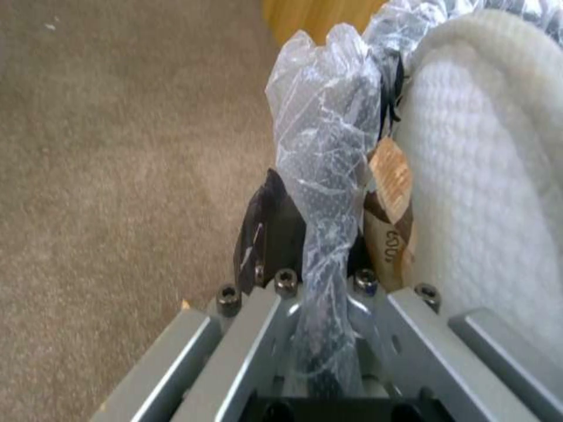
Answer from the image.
1. Tell me how far into the scene the point at column 94, row 20 sits, measured from the camera. A rough figure will do.
53 cm.
2. the camera and the point at column 293, row 237 more than 6.9 cm apart? Answer yes or no.
Yes.
3. Does the camera see the point at column 46, row 368 at a greater distance than the point at column 125, row 48? Answer yes or no.
No.
4. Who is nearer to the camera, the point at column 109, row 336 or the point at column 214, row 122?
The point at column 109, row 336.
5. Please determine how far apart the point at column 264, row 105 and the point at column 125, row 48 are. A rough figure will do.
28 cm.
6. From this vantage point, how far off is the point at column 264, row 105? A rough figure will do.
62 cm.
7. Distance of the point at column 109, row 336 relative to the point at column 46, row 368? A rough figure will do.
6 cm.
